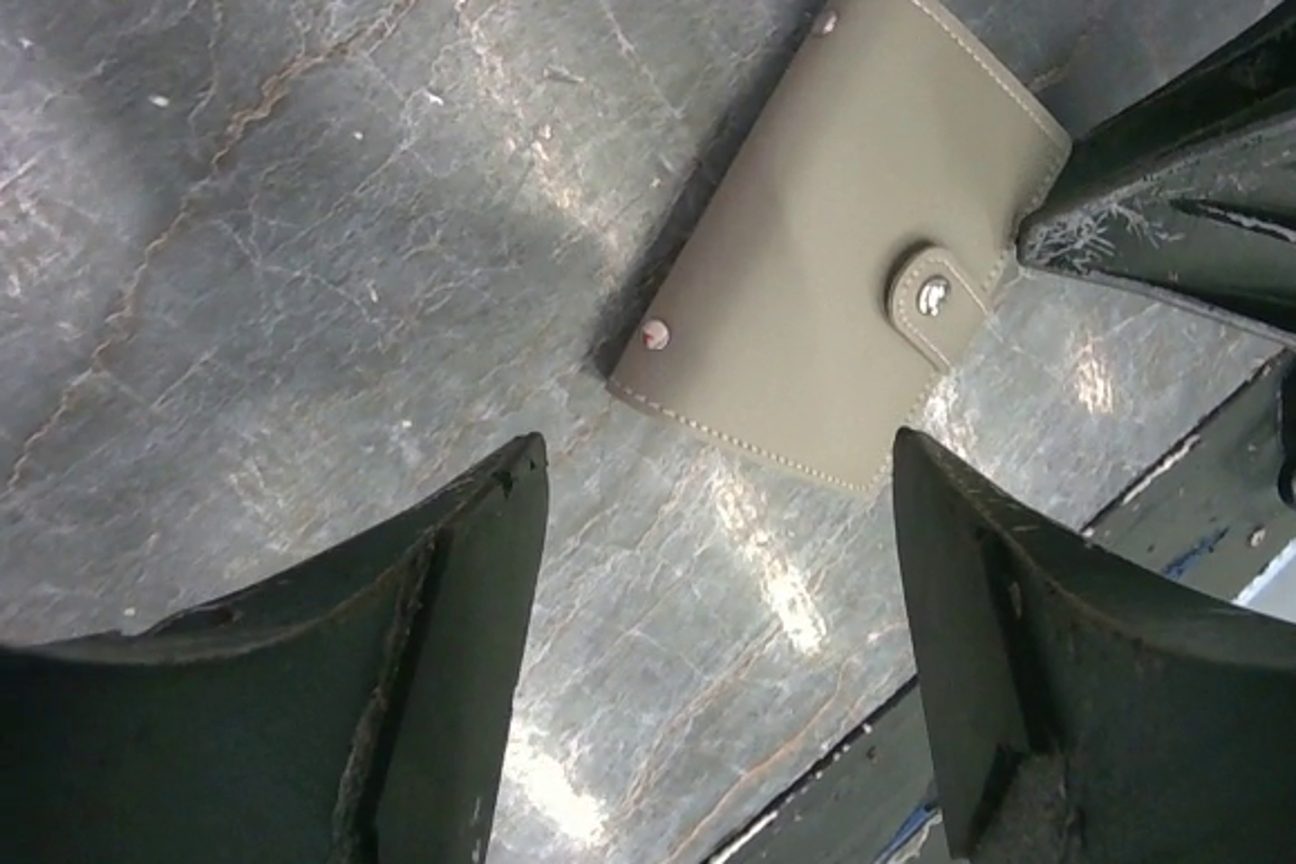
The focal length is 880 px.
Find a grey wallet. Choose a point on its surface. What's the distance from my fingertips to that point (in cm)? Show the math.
Where the fingertips would meet: at (717, 459), depth: about 14.9 cm
Grey wallet: at (838, 271), depth: about 19.1 cm
Ahead = object depth - fingertip depth = 19.1 - 14.9 = 4.2 cm
Right of the fingertips: about 2.6 cm
Down from the fingertips: about -3.5 cm
Straight-line distance = sqrt(ahead^2 + right^2 + down^2) = sqrt(4.2^2 + 2.6^2 + (-3.5)^2) = 6.1 cm
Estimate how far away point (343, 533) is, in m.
0.174
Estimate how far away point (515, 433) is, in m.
0.186
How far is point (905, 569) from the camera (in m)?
0.138
